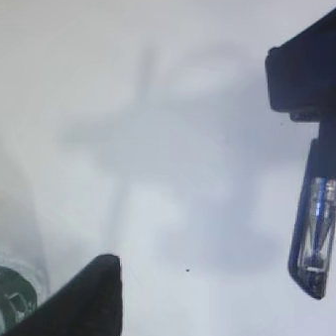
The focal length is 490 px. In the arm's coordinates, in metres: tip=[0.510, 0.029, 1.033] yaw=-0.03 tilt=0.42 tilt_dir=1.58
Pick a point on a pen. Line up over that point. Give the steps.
Pen: pixel (320, 226)
Where the gripper would land: (234, 219)
Gap right in the picture ~ 0.029 m
Gap up in the picture ~ 0.013 m
Picture right, in the arm's axes = (cos(yaw), sin(yaw)) = (cos(-0.03), sin(-0.03)) = (1.000, -0.030)
Picture up, in the arm's axes = (-sin(yaw), cos(yaw)) = (0.030, 1.000)
Move = gap right * picture right + gap up * picture up = 0.029 * (1.000, -0.030) + 0.013 * (0.030, 1.000) = (0.029, 0.012) m
New position = tip + move = (0.510, 0.029) + (0.029, 0.012) = (0.539, 0.041) m
Length of the move = sqrt(0.029**2 + 0.012**2) = 0.031 m
Lined up before moving (within 0.02 m)? 0.031 >= 0.02, so no
